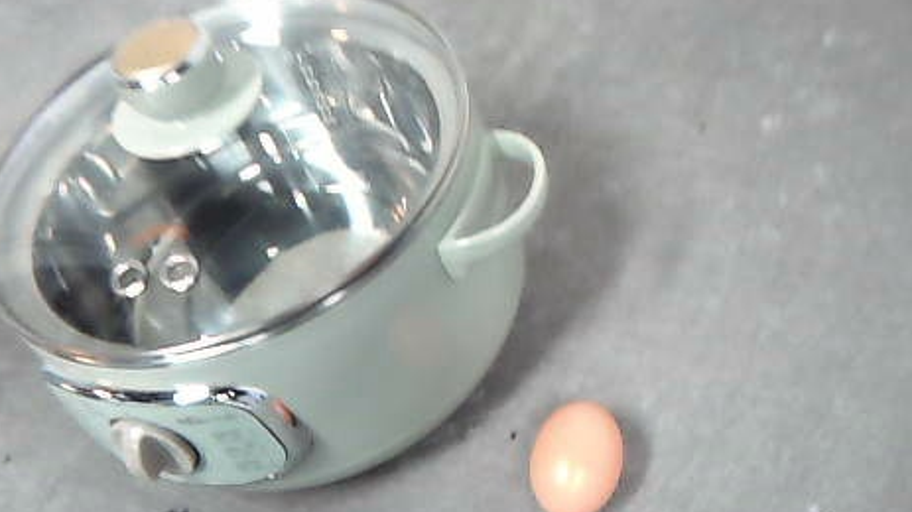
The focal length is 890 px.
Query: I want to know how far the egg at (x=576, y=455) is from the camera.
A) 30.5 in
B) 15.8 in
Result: B
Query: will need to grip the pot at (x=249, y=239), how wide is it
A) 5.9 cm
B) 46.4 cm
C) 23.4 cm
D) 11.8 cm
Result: C
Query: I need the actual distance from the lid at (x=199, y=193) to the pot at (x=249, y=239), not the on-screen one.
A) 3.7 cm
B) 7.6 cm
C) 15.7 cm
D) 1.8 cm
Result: A
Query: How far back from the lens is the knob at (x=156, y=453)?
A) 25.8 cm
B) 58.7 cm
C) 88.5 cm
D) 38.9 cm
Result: D
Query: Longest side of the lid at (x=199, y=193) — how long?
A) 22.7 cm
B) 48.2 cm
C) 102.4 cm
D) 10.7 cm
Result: A
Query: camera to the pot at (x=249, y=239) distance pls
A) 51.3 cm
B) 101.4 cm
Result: A
